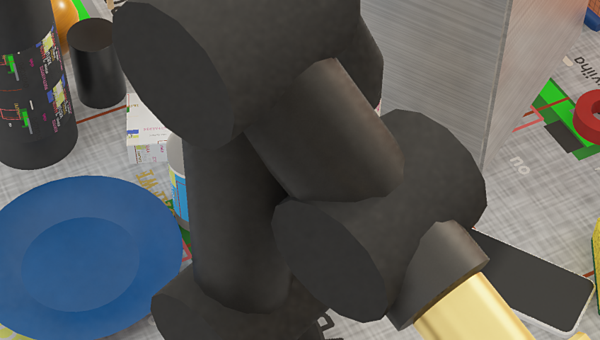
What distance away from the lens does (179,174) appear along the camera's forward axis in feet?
3.409

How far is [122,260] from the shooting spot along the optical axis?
3.512 ft

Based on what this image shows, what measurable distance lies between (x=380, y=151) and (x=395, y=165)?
18 millimetres

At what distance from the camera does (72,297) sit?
1.043m

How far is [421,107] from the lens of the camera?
1.119m

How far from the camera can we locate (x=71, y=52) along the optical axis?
1156 millimetres

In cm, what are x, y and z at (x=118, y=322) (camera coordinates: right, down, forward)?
(-15.9, 13.3, 101.2)

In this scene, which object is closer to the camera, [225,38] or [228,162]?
[225,38]

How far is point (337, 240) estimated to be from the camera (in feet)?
2.424

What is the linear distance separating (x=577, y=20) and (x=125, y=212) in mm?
522

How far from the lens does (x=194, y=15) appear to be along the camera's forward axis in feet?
2.083

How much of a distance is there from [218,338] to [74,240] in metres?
0.282

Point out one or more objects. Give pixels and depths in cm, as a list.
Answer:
- phone (535,286): 104.6 cm
- cylinder (95,64): 115.6 cm

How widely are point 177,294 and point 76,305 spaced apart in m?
0.201

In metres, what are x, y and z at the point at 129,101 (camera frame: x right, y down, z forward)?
(-0.172, -0.069, 1.172)

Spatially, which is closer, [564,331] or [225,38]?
[225,38]

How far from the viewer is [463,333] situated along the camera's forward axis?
2.432 feet

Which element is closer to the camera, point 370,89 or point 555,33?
point 370,89
